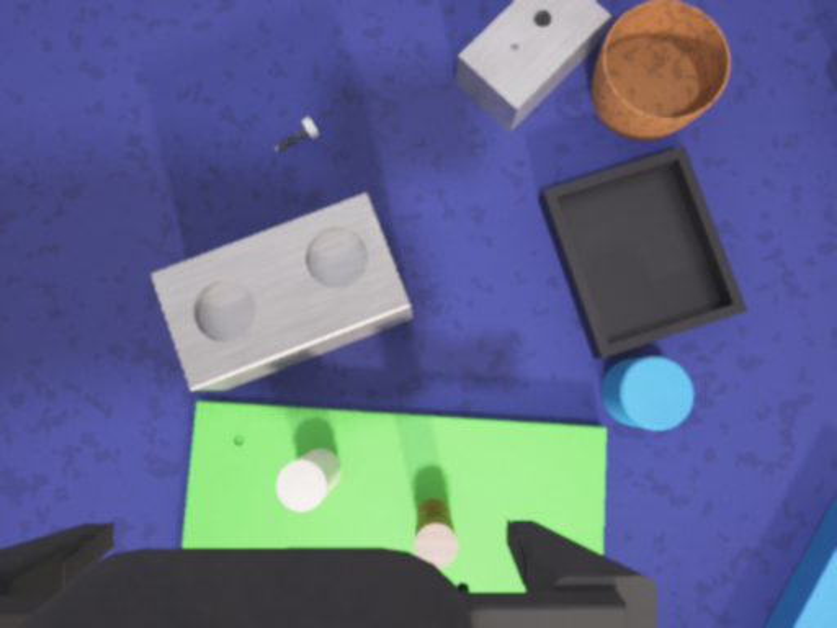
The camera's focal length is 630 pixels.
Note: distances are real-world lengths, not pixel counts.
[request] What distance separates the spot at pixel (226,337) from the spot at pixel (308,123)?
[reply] 0.110 m
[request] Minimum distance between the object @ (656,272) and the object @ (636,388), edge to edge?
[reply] 0.005 m
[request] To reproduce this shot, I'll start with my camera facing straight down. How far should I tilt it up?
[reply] 6 degrees
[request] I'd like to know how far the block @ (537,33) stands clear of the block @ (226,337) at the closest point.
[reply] 0.076 m
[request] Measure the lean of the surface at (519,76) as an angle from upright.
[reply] 90 degrees
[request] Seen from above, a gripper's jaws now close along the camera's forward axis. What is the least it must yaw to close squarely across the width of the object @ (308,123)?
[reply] 34 degrees
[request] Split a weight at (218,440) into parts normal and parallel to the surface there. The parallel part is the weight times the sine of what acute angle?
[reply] 0 degrees
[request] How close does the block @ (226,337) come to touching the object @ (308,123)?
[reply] 0.047 m
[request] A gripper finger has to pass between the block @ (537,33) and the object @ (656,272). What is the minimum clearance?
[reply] 0.035 m
